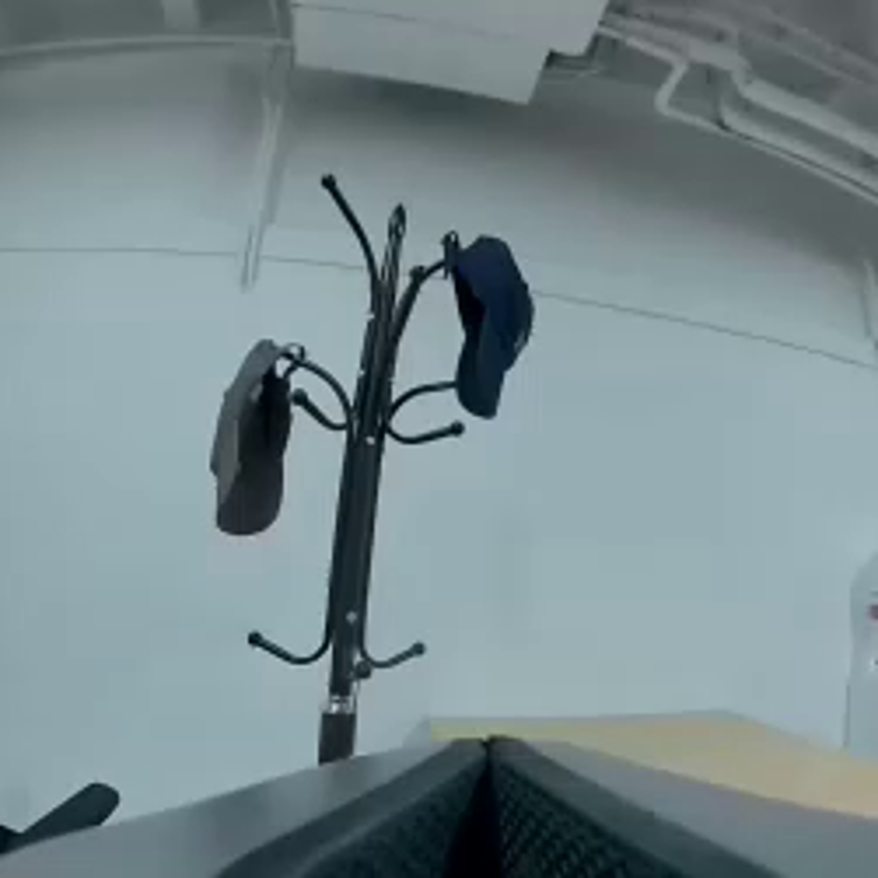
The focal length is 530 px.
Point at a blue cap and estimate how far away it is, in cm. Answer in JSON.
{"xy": [491, 320], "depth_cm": 75.0}
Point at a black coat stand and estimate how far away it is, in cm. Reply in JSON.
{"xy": [362, 470], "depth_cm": 75.5}
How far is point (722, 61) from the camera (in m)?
1.542
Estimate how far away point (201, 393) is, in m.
1.552
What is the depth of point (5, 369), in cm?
141.8
